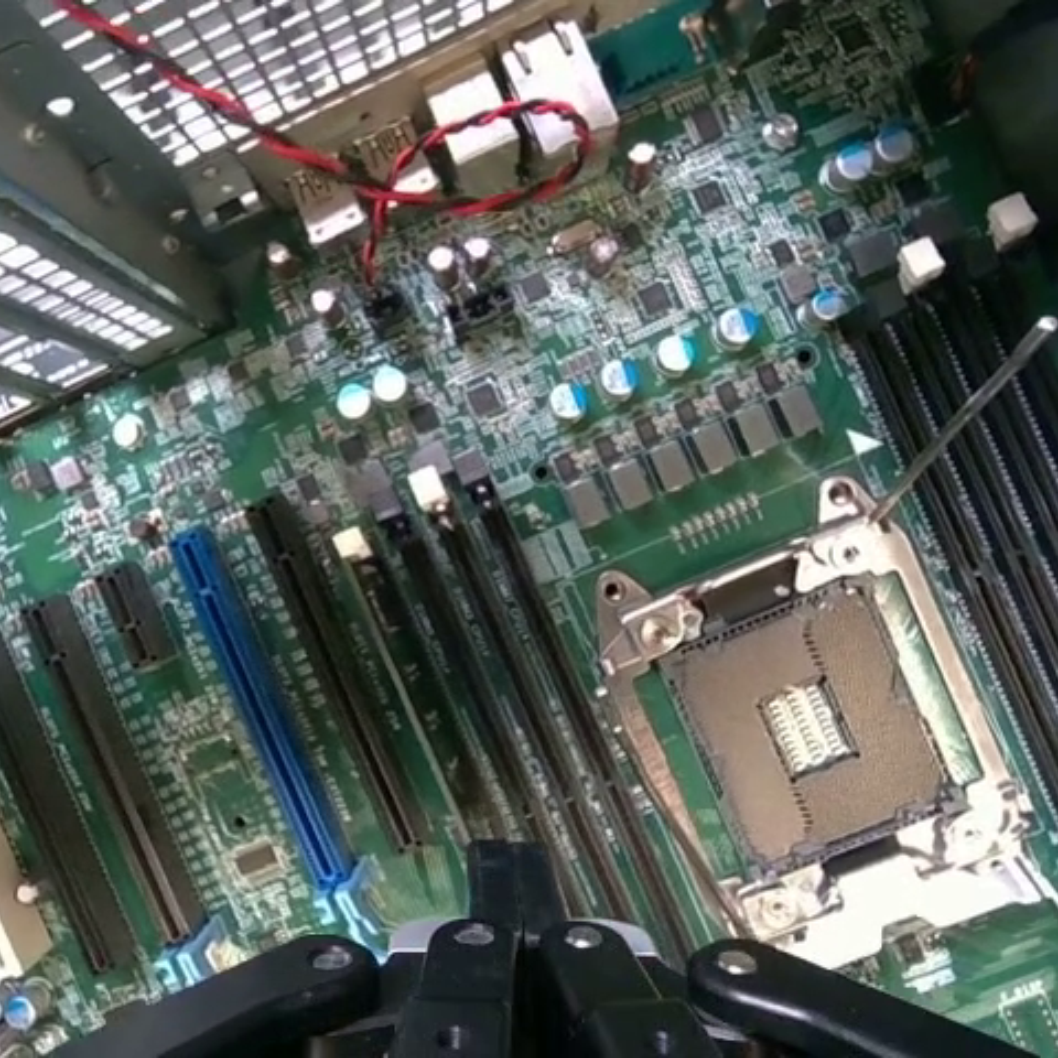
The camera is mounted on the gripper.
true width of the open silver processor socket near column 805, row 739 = 7.8 centimetres
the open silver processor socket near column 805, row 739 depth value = 20.3 centimetres
